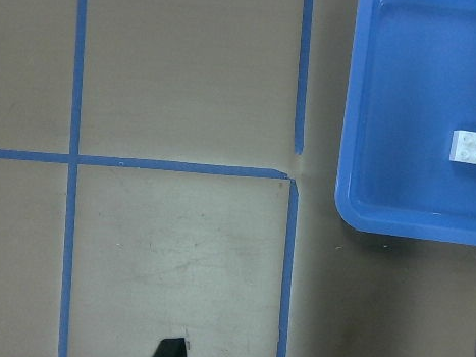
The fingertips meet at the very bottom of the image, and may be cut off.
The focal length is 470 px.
(1) What lateral and vertical jog brings the TCP onto the line toward the blue tray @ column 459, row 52 in m? Digits only. Count right and down as positive.
Solution: (0.155, -0.144)
(2) How far forward is the blue tray, measured from the fingertips along where the gripper points in m? Digits only.
Solution: 0.357
